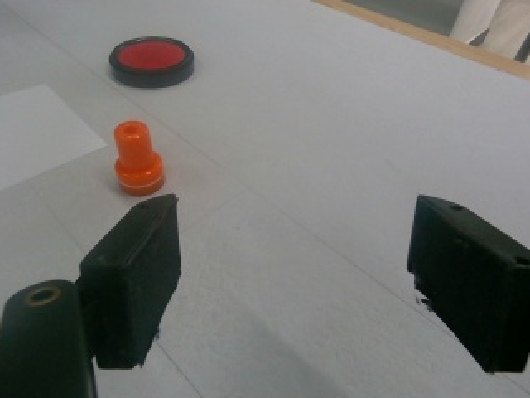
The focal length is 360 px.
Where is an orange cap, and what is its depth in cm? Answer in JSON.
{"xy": [139, 163], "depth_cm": 19.3}
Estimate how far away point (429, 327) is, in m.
0.163
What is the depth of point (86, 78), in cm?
29.2
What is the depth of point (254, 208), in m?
0.205
